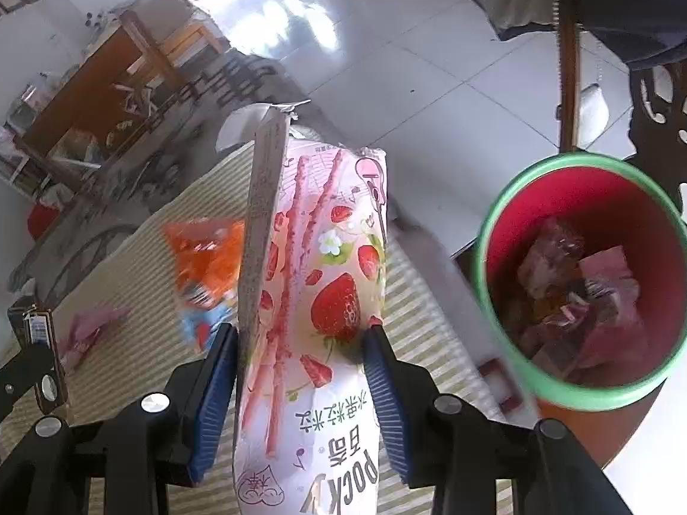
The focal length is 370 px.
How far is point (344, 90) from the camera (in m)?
1.66
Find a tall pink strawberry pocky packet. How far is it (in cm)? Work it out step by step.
Location: (323, 297)
Edge pixels: (241, 349), (359, 354)
Size in the image = sqrt((359 - 241)^2 + (354 - 349)^2) = 118 px
True size ≈ 3.8 cm
Depth = focal length * true size / size in the image = 370 * 3.8 / 118 = 11.9 cm
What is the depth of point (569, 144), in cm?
46.5
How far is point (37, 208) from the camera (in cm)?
103.4
